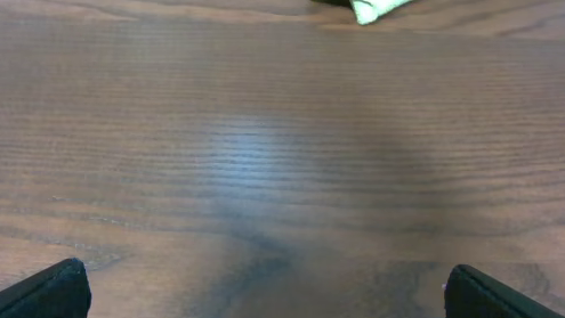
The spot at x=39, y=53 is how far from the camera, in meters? 0.249 meters
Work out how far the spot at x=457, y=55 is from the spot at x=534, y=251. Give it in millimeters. 148 millimeters
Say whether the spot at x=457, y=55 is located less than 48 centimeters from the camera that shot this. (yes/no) yes
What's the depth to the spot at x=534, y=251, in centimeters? 20.5 centimeters
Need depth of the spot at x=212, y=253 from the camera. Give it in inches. 7.4 inches
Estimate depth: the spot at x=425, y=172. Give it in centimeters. 22.5 centimeters
